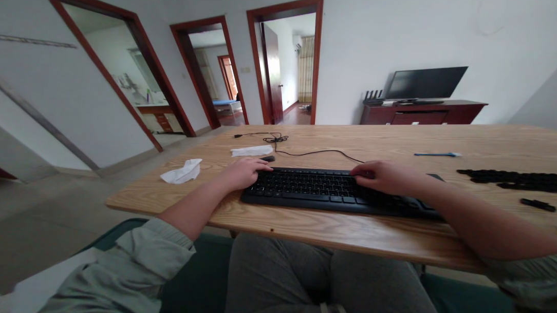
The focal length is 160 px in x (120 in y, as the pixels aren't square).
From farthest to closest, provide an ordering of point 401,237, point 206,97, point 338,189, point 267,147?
point 206,97 > point 267,147 > point 338,189 > point 401,237

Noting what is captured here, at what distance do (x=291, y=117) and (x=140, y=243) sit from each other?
17.673 feet

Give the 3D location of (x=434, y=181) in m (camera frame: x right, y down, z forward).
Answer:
(0.223, 0.048, 0.228)

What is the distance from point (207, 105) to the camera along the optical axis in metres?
2.918

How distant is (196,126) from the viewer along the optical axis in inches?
116.53

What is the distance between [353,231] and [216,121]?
11.341 ft

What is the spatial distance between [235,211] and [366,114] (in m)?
2.366

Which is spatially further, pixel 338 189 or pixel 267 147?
pixel 267 147

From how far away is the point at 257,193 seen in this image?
1.127 ft

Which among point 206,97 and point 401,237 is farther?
point 206,97

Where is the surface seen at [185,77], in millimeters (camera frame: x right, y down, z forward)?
(-1432, -1621, 2473)

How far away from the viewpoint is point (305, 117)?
4.531m

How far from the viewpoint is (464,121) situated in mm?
1919

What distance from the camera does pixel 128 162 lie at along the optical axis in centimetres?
186.1

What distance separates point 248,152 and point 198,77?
3034 mm

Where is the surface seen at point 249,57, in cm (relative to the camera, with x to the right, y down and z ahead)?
(-40.6, -181.5, 223.9)

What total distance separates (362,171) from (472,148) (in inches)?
17.77

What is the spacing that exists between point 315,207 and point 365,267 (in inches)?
11.54

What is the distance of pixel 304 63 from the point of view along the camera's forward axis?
519.0 cm

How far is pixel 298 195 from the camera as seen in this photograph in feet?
1.072

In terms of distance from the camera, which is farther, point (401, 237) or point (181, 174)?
point (181, 174)

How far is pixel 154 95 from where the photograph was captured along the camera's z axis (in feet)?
10.098

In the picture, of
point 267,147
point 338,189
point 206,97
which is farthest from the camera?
point 206,97
